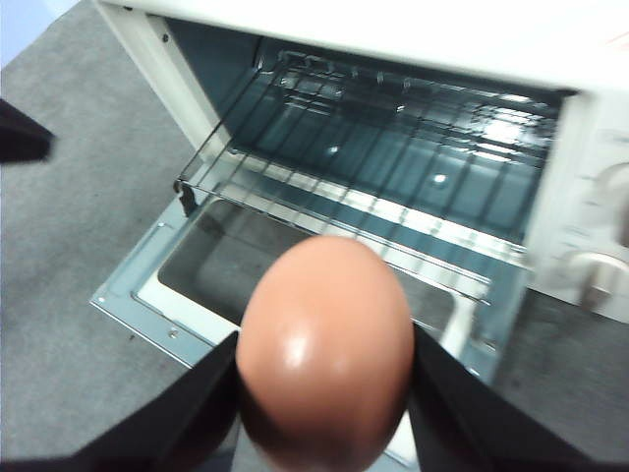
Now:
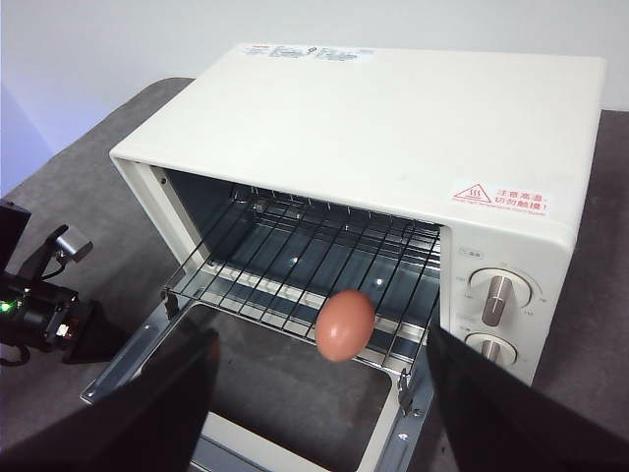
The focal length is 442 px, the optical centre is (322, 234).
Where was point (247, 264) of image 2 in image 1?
[275, 152]
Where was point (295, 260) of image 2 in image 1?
[335, 149]
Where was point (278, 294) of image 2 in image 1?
[315, 191]
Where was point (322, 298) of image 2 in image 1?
[370, 198]
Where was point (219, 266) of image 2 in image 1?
[242, 155]
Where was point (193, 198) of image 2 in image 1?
[206, 65]
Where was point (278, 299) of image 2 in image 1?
[315, 197]
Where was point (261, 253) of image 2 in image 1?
[293, 140]
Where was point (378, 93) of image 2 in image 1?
out of view
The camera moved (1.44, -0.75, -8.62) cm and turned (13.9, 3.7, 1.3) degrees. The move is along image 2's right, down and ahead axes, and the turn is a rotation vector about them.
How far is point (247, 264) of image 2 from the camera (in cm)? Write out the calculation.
Match in image 1: (275, 152)
Lens distortion: small
With the camera's turn undone = (275, 152) rotated by (-13.9, -3.7, -1.3) degrees = (246, 261)
Parallax in y = 261 - 264 = -3 px, too small to triangulate
Estimated depth: about 52.0 cm
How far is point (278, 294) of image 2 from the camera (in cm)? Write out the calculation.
Match in image 1: (315, 191)
Lens distortion: small
With the camera's turn undone = (315, 191) rotated by (-13.9, -3.7, -1.3) degrees = (286, 299)
Parallax in x = 286 - 278 = 8 px, too small to triangulate
Estimated depth: about 44.7 cm
